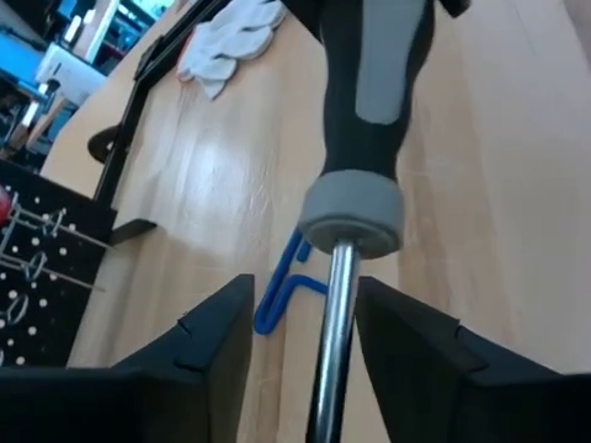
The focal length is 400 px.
How much farther away does the surface at (585, 131) sit than the surface at (219, 387) in inches?
Roughly 3.8 inches.
From the camera, how far is the surface at (429, 160) in inches?
Roughly 8.1 inches.
I need the depth offset of the surface at (12, 353) relative to the surface at (448, 292), please. Give it in inches.
Roughly 5.7 inches.
How far is the surface at (165, 279) from where the picture was taken in inches?
Roughly 13.2 inches.
